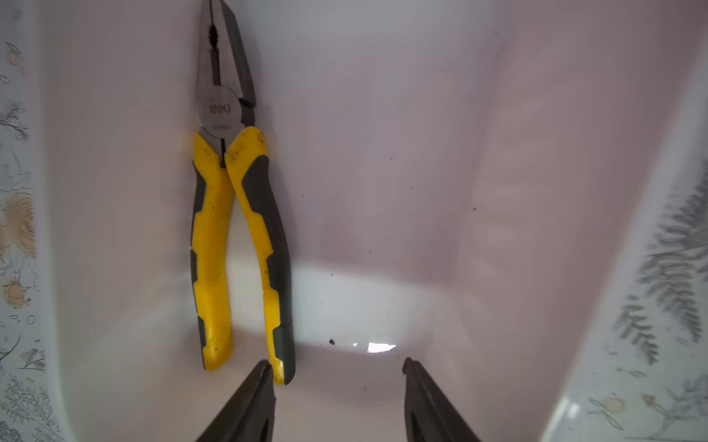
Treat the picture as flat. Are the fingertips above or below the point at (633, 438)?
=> In the picture, the fingertips are above the point at (633, 438).
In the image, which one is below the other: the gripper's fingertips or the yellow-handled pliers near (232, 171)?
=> The gripper's fingertips appear below the yellow-handled pliers near (232, 171) in the image.
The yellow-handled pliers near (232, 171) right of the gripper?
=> No.
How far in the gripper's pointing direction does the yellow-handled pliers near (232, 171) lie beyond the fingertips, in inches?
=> 1.9 in in the pointing direction.
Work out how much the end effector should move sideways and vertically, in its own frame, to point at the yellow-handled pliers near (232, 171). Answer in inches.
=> It's 2.0 in left and 2.4 in up.
